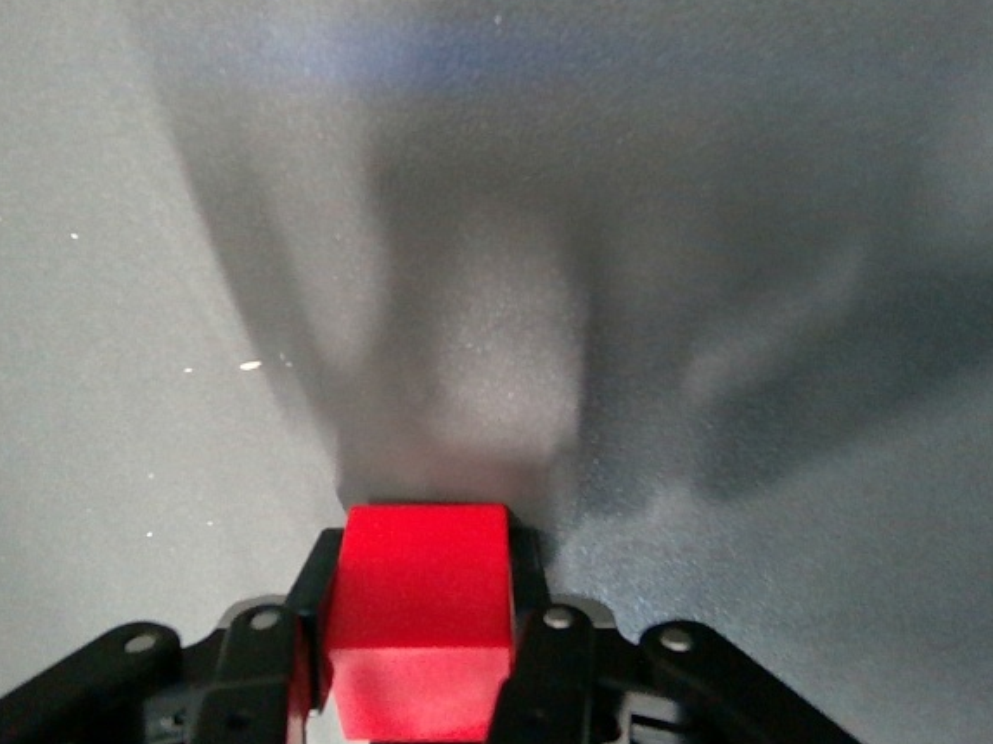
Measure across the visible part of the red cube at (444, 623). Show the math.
Physical span ≈ 3.4 cm
Edge pixels: (327, 623), (512, 623)
Span in pixels = 512 − 327 = 185 px
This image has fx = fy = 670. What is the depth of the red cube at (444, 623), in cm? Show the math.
Distance = focal length × physical span ÷ span in pixels = 670 × 3.4 ÷ 185 = 12.3 cm
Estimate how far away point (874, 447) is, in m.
0.116
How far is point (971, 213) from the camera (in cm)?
9.1
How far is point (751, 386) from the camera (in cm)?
11.4
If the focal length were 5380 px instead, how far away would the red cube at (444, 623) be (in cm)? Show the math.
Distance = focal length × physical span ÷ span in pixels = 5380 × 3.4 ÷ 185 = 98.9 cm
